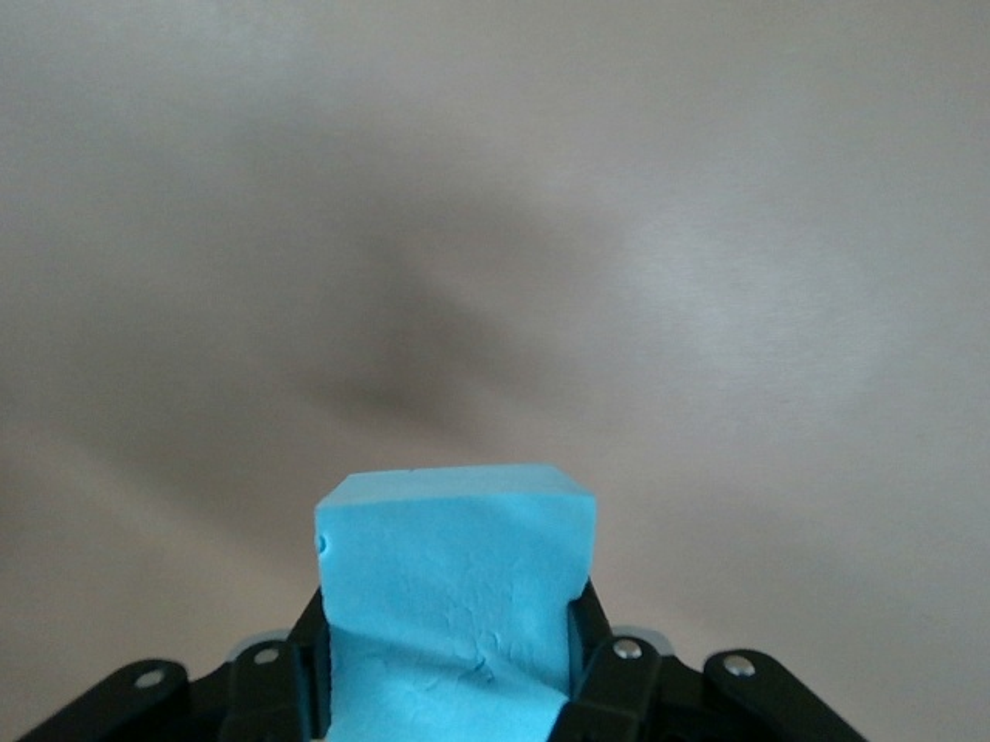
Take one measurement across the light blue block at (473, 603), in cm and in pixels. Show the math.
Physical size: about 5.2 cm
Edges: (325, 603), (566, 603)
Apparent size = 566 - 325 = 241 px
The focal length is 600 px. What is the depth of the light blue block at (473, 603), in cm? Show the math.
Distance = focal length * physical size / apparent size = 600 * 5.2 / 241 = 12.9 cm
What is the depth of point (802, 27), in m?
0.29
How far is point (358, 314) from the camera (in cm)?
34.5
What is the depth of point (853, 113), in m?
0.29
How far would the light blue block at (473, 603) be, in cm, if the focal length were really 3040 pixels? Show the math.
Distance = focal length * physical size / apparent size = 3040 * 5.2 / 241 = 65.6 cm
